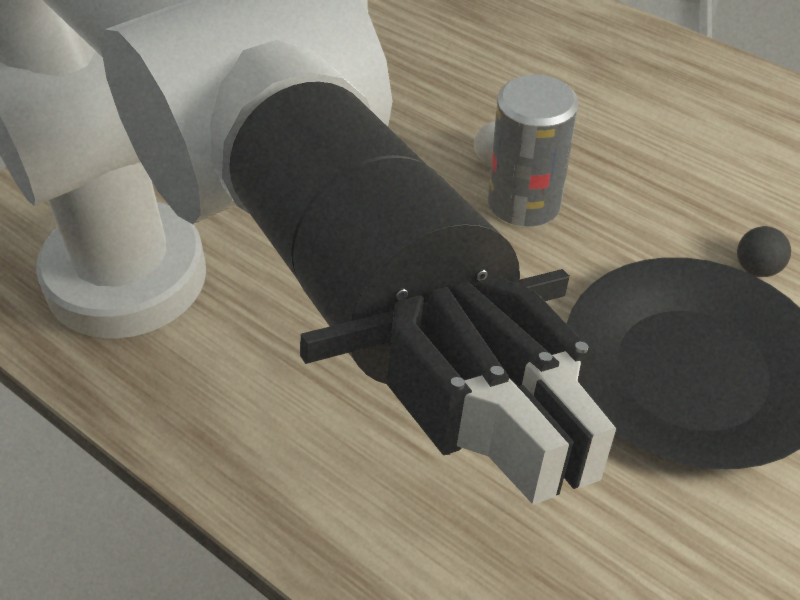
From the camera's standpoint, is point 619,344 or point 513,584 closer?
point 513,584

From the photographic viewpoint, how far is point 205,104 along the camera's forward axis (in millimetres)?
453

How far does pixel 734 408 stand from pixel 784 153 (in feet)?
1.048

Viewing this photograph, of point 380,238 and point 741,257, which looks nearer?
point 380,238

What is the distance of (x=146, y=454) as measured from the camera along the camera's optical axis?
2.406 feet

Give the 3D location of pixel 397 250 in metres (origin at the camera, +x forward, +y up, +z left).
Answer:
(0.349, 0.017, 0.001)

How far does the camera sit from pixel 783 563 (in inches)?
26.70

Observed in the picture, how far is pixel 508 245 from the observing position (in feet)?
1.227

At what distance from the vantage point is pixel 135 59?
18.03 inches

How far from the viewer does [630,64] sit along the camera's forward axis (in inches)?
41.27

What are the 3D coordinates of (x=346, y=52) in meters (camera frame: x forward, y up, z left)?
(0.483, 0.119, 0.026)

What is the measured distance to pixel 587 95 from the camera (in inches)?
39.91

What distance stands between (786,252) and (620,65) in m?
0.317

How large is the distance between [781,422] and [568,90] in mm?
310

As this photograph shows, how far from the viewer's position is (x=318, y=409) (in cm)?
76.0

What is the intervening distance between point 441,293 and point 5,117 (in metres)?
0.408
